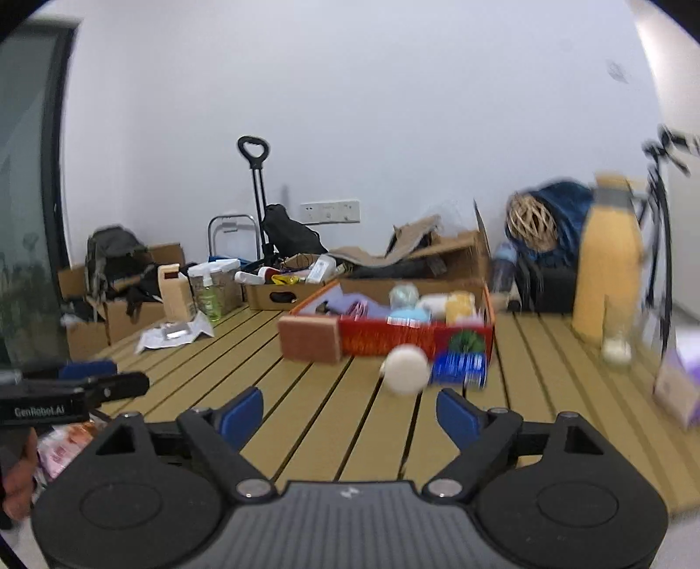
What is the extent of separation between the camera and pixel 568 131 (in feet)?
2.915

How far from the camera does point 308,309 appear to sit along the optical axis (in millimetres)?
595

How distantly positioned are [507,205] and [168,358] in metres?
1.141

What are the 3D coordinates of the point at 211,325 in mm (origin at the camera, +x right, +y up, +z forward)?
(-330, -24, 720)

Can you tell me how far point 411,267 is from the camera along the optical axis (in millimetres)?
759

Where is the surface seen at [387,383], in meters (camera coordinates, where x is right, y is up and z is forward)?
(0.047, -0.089, 0.422)

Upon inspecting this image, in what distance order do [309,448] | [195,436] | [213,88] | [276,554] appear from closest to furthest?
[276,554] < [195,436] < [309,448] < [213,88]

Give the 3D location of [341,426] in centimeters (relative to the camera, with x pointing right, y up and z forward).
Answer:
(-1.2, -12.9, 36.6)

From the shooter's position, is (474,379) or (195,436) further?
(474,379)

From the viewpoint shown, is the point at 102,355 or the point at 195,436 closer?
the point at 195,436

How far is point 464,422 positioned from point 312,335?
0.410 metres

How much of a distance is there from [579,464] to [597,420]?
0.364 meters

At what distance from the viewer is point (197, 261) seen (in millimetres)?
1556

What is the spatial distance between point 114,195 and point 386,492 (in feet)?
7.563

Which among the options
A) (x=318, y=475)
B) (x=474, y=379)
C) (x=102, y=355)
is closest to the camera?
(x=318, y=475)

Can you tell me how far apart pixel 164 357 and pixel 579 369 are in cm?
74.5

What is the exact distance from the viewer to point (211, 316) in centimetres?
74.8

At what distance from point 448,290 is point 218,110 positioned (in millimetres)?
1400

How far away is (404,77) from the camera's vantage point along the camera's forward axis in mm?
1010

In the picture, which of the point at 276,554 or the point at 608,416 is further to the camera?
the point at 608,416

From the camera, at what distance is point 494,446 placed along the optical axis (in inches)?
2.81

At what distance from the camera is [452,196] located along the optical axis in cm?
113.1

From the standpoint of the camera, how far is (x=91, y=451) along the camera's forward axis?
0.054 metres
